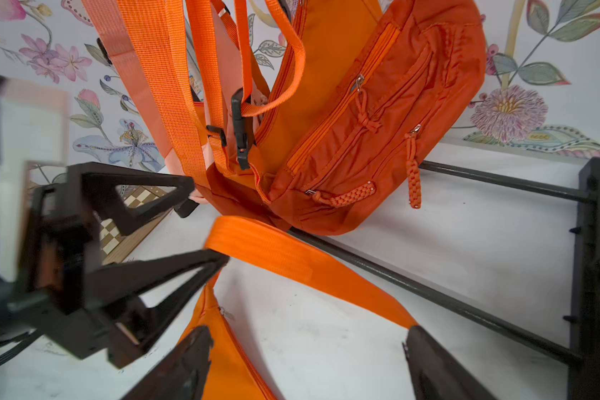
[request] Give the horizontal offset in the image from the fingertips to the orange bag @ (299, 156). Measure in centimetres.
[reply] left by 1.2 cm
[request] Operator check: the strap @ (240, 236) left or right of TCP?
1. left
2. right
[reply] 1
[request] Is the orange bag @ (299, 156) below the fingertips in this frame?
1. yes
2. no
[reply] 2
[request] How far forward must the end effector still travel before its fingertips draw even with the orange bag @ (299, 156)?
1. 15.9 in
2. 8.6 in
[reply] 2
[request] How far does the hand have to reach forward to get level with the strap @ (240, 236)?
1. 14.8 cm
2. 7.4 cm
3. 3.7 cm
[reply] 2
